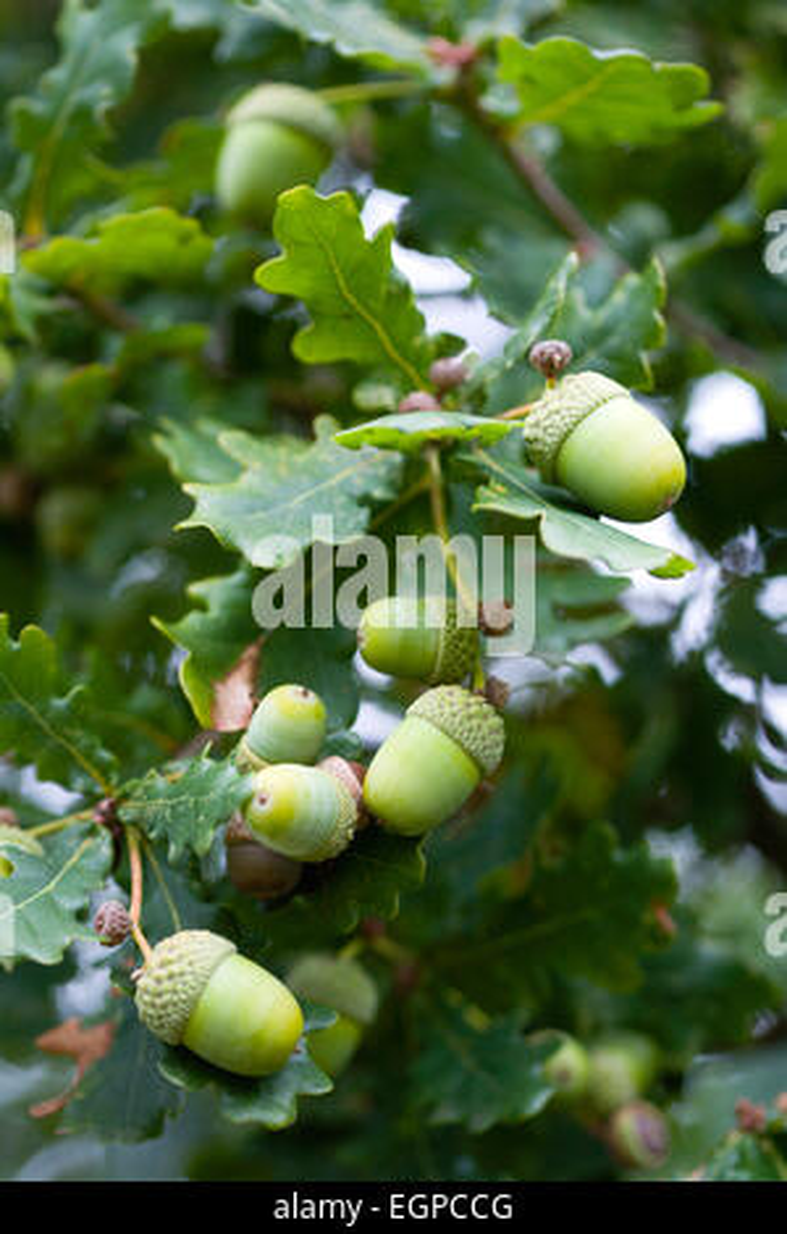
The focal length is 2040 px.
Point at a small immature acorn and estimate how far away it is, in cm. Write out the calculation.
Position in the image: (219, 1004)
Endpoints: (148, 962), (292, 1051)
Apparent size = √((292 - 148)² + (1051 - 962)²) = 169 px
Actual size ≈ 2.5 cm
Distance from the camera = focal length · actual size / apparent size = 2040 · 2.5 / 169 = 30.2 cm
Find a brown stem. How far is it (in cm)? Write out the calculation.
Position in the image: (137, 893)
Endpoints: (129, 828), (145, 962)
Apparent size = √((145 - 129)² + (962 - 828)²) = 135 px
Actual size ≈ 2.2 cm
Distance from the camera = focal length · actual size / apparent size = 2040 · 2.2 / 135 = 33.2 cm
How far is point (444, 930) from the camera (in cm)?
44.1
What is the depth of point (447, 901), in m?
0.44
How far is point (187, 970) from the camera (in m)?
0.30
